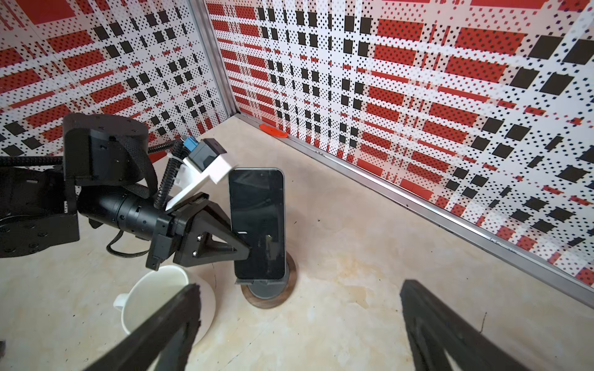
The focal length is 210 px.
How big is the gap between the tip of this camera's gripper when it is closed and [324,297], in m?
0.269

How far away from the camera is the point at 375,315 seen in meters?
0.313

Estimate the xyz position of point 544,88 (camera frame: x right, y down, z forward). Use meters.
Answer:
(0.307, -0.109, 0.258)

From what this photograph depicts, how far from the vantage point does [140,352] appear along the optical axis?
0.204 feet

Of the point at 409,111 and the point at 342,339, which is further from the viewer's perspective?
the point at 409,111

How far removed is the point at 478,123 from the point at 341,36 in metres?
0.268

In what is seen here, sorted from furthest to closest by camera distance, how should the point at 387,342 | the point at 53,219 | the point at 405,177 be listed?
the point at 405,177, the point at 387,342, the point at 53,219

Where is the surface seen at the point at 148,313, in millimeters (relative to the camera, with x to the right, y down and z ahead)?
(-207, 169, 285)

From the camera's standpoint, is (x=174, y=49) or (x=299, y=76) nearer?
(x=299, y=76)

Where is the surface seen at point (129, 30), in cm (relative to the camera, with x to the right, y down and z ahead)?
(-39.8, -33.1, 48.4)

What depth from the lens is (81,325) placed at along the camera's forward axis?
13.01 inches

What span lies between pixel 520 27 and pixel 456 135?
14.9 centimetres

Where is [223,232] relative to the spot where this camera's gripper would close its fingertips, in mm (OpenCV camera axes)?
(-96, 8, 166)

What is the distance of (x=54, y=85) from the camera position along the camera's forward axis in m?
0.437

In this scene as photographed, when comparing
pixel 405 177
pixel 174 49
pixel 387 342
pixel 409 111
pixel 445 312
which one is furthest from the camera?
pixel 174 49

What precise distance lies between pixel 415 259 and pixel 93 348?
1.715ft

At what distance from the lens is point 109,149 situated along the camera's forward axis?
0.706 feet

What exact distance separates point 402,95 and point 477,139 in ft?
0.455

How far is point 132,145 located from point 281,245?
0.205 m

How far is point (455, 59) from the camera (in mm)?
298

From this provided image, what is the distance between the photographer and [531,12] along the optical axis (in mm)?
230

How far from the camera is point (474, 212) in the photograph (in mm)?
412

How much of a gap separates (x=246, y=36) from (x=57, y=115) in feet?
1.505

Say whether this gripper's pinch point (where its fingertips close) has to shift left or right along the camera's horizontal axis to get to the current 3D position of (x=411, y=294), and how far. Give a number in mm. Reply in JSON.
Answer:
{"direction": "right", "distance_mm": 47}

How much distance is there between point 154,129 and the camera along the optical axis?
614mm

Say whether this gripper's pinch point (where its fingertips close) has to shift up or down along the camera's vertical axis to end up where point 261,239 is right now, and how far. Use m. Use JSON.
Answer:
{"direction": "down", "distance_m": 0.021}

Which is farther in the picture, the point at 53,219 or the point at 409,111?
the point at 409,111
